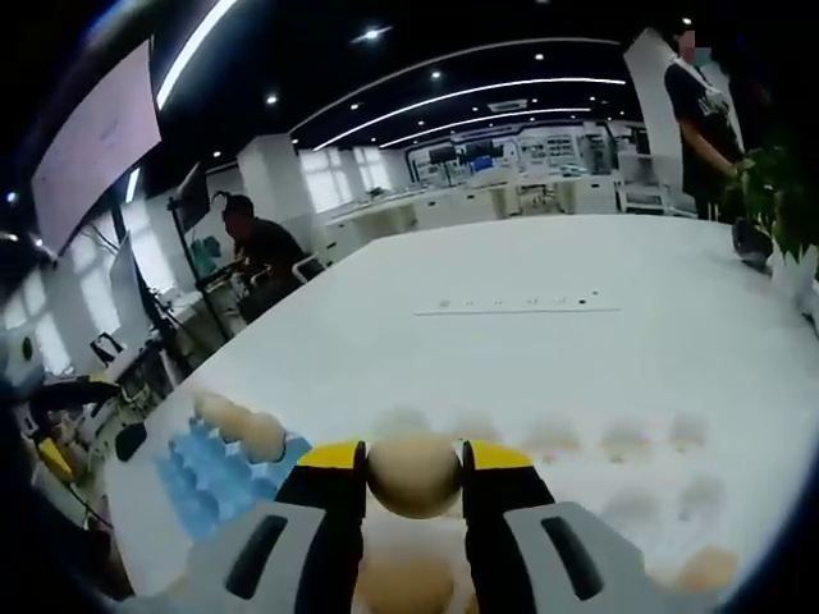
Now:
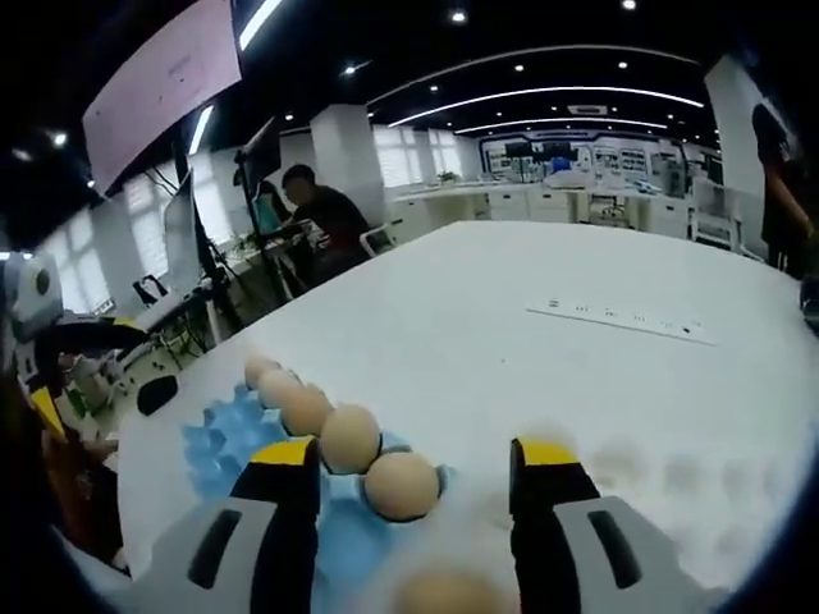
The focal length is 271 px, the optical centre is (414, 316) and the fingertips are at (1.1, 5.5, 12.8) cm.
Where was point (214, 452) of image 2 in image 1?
[190, 490]
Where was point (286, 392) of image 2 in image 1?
[241, 425]
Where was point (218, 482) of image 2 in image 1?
[200, 518]
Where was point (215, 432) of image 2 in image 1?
[187, 472]
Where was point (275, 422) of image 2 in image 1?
[237, 454]
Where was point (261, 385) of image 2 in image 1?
[219, 422]
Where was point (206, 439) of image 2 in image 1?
[180, 479]
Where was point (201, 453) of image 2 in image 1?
[179, 492]
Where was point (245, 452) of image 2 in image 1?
[218, 485]
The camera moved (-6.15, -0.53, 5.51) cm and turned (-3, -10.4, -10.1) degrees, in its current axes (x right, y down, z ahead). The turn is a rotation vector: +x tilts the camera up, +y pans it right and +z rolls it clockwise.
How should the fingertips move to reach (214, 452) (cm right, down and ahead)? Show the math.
Match in image 1: (190, 490)
Lens distortion: too large to triangulate
Estimated depth ≈ 16.6 cm
Right of the camera ≈ -17.5 cm
Down from the camera ≈ 11.9 cm
From the fingertips = (right, down, depth) − fingertips = (-17.5, 11.9, 16.6) − (1.1, 5.5, 12.8) = (-18.6, 6.4, 3.8) cm
Between the fingers? no
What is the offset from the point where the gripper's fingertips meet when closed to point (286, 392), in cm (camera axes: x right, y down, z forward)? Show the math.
Match in image 1: (241, 425)
Lens distortion: too large to triangulate
Estimated depth ≈ 20.3 cm
Right of the camera ≈ -10.8 cm
Down from the camera ≈ 6.3 cm
From the fingertips = (right, down, depth) − fingertips = (-10.8, 6.3, 20.3) − (1.1, 5.5, 12.8) = (-11.9, 0.8, 7.5) cm
Between the fingers? no
